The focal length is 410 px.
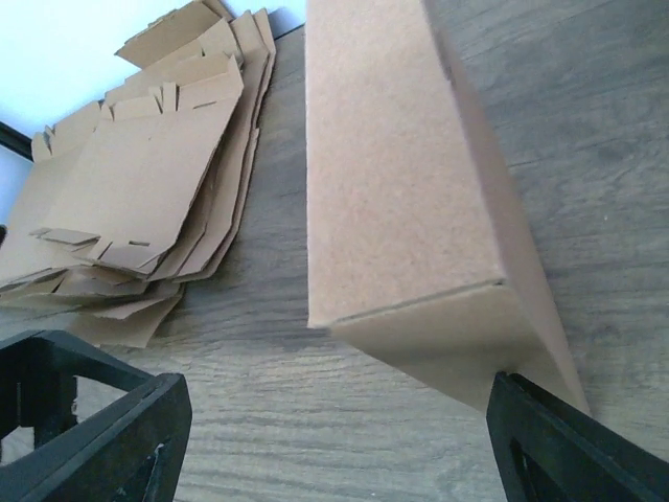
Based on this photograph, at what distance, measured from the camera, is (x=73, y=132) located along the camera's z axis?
713 millimetres

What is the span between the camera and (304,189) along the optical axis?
384 mm

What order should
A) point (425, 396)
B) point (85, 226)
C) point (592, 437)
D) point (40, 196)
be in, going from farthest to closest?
point (40, 196)
point (85, 226)
point (425, 396)
point (592, 437)

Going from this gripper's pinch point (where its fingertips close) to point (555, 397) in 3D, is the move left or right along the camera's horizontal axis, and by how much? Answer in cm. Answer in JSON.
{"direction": "right", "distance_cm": 4.2}

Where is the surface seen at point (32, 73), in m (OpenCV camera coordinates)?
(-0.484, -0.287, 0.653)

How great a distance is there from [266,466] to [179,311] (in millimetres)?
184

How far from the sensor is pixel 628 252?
229 millimetres

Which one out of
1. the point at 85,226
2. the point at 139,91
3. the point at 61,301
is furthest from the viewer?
the point at 139,91

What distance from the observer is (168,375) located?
0.091 metres

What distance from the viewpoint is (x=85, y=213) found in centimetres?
56.5

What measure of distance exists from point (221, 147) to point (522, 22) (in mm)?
324

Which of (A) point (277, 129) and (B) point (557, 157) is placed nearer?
(B) point (557, 157)

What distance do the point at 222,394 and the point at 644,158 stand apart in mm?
343

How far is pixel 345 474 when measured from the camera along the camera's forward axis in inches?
10.17

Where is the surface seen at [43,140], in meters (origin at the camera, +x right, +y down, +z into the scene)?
(-0.547, -0.209, 0.763)

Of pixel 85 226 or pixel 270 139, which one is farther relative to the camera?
pixel 85 226

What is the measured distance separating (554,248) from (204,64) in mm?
465

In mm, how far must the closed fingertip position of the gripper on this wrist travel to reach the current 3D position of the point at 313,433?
208

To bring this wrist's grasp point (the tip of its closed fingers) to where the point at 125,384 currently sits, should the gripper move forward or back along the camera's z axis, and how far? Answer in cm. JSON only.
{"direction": "forward", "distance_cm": 10.6}

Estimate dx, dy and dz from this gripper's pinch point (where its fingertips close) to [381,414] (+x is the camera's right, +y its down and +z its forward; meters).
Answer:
(0.030, 0.071, 0.167)

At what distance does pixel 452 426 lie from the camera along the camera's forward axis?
0.238 metres

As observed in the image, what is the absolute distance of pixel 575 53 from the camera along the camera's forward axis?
29.9 cm

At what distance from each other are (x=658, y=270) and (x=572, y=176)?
77 millimetres

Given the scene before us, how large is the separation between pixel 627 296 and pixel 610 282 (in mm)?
11

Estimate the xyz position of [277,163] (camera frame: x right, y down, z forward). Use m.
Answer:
(-0.057, -0.091, 0.424)

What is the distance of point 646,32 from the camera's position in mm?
278
